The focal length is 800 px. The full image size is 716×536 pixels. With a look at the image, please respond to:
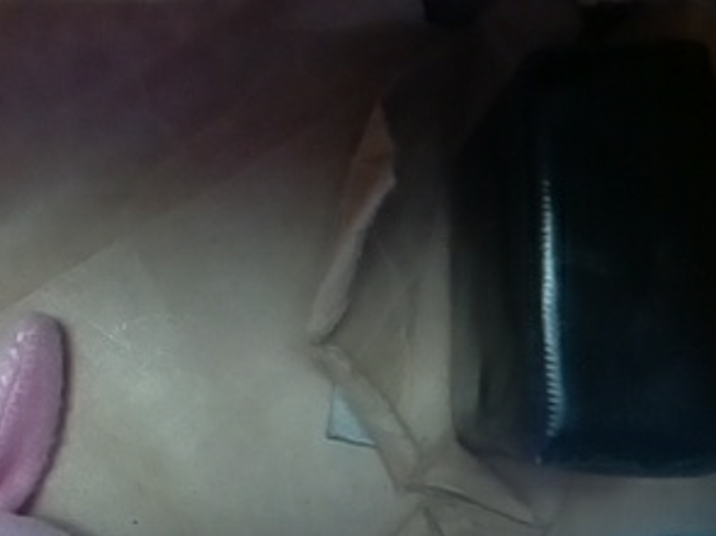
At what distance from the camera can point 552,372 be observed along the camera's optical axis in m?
0.087

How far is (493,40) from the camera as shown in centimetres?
13.5

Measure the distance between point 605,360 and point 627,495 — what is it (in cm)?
5.0

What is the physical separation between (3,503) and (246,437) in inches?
1.47

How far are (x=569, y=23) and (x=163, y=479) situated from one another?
0.321ft

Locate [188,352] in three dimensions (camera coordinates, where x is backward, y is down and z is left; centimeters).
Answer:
(-12.3, 1.3, 2.6)

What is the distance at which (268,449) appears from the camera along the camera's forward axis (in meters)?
0.122

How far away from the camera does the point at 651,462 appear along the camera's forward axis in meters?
0.086

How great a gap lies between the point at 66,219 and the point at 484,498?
0.078m

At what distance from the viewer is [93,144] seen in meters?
0.124

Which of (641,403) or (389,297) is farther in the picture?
(389,297)

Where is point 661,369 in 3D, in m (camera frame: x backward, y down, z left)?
(-0.087, 0.011, -0.032)

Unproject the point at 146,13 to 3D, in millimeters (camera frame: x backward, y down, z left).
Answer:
(-124, -40, 32)

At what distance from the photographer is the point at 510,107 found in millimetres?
97

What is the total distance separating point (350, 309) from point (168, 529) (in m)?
0.044

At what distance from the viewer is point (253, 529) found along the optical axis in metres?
0.120

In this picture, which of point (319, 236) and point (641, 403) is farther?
point (319, 236)

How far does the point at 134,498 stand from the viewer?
0.118 m

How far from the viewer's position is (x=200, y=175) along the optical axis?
0.418 feet

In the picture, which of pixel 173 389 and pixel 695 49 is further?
pixel 173 389
